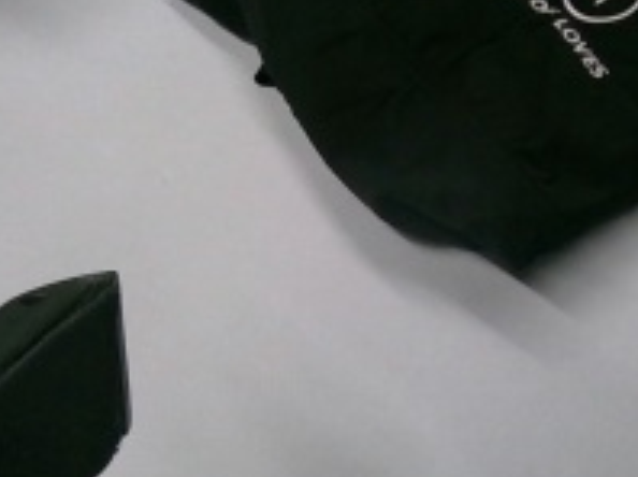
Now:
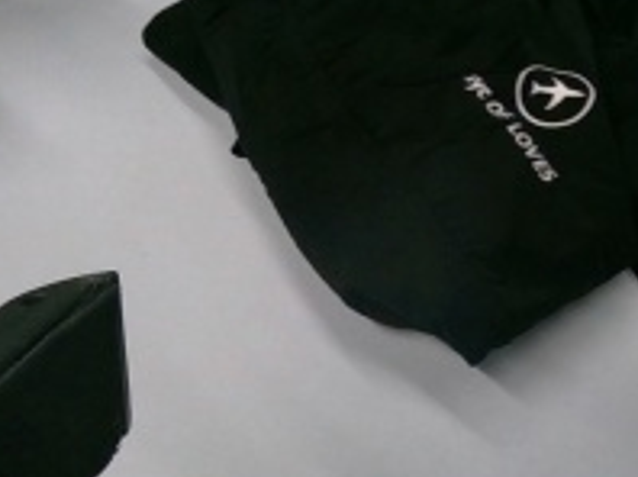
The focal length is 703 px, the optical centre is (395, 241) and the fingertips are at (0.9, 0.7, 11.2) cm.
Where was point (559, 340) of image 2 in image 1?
[609, 252]
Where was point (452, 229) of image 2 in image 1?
[493, 127]
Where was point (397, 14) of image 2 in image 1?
out of view
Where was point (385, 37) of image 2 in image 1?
out of view
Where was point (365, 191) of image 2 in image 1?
[398, 96]
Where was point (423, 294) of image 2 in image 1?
[462, 197]
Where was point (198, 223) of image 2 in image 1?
[219, 150]
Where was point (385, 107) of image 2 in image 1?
[418, 11]
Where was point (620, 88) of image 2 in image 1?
out of view
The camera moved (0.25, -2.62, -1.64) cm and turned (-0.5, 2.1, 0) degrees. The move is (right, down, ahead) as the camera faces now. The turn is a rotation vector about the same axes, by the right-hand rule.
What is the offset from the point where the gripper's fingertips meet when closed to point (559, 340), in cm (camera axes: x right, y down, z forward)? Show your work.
In image 1: (609, 252)
Lens distortion: small
Corrected for the turn = (609, 252) rotated by (0.5, -2.1, 0) degrees = (581, 246)
Parallax in y = 246 - 340 = -94 px
Pixels from centre = 246 - 241 = 5 px
Depth = (focal length * move down - pixels from centre * move ahead) / parallax = (703 * (-2.62) - 5 * (-1.64)) / (-94) = (-1841.86 - (-8.2)) / (-94) = -1833.66 / (-94) = 19.5 cm
Right of the camera = (x - centre x) * depth / focal length = (559 - 395) * 19.5 / 703 = 4.5 cm
Down from the camera = (y - centre y) * depth / focal length = (340 - 241) * 19.5 / 703 = 2.7 cm
From the fingertips = (right, down, depth) - fingertips = (4.5, 2.7, 19.5) - (0.9, 0.7, 11.2) = (3.6, 2.0, 8.3) cm
Would closing now pinch that exact spot? no
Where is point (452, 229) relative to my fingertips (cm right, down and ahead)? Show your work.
In image 1: (493, 127)
Lens distortion: small
Corrected for the turn = (493, 127) rotated by (0.5, -2.1, 0) degrees = (467, 121)
Parallax in y = 121 - 229 = -108 px
Pixels from centre = 121 - 241 = -120 px
Depth = (focal length * move down - pixels from centre * move ahead) / parallax = (703 * (-2.62) - (-120) * (-1.64)) / (-108) = (-1841.86 - 196.8) / (-108) = -2038.66 / (-108) = 18.9 cm
Right of the camera = (x - centre x) * depth / focal length = (452 - 395) * 18.9 / 703 = 1.5 cm
Down from the camera = (y - centre y) * depth / focal length = (229 - 241) * 18.9 / 703 = -0.3 cm
From the fingertips = (right, down, depth) - fingertips = (1.5, -0.3, 18.9) - (0.9, 0.7, 11.2) = (0.6, -1.0, 7.7) cm
Would closing now pinch that exact spot? no
